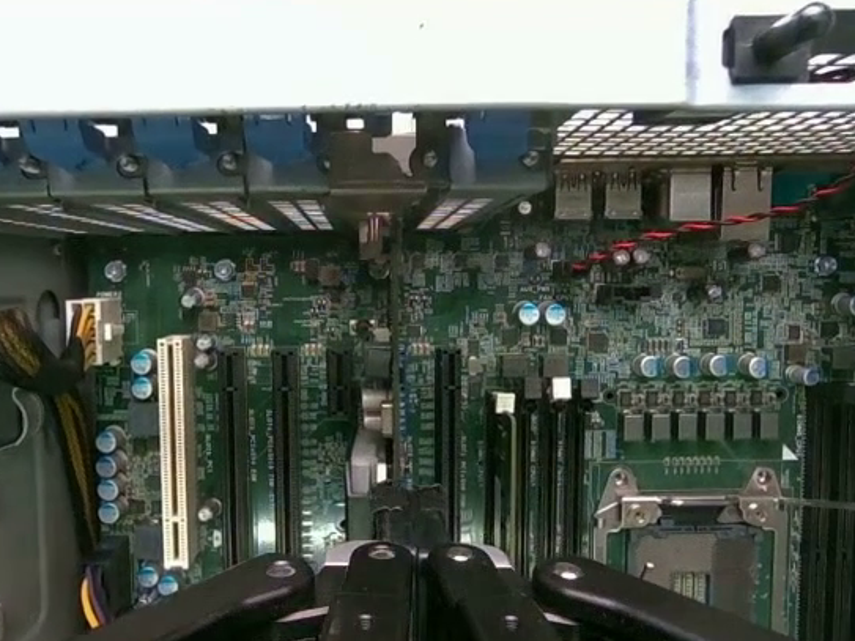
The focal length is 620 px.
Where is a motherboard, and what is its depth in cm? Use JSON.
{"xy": [610, 410], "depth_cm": 23.6}
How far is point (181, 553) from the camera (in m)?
0.227
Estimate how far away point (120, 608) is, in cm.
22.8
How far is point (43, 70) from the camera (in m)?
0.083
